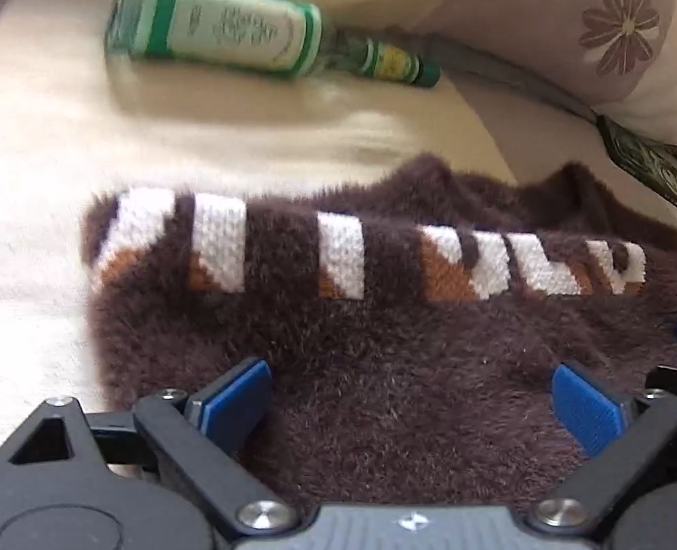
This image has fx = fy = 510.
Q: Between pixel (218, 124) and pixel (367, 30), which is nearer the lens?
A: pixel (218, 124)
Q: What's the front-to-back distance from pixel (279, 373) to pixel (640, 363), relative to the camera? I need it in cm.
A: 8.0
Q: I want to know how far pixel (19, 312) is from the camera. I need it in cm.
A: 15.3
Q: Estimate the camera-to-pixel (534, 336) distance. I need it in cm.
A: 22.3
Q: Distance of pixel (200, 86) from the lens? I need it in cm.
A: 25.8
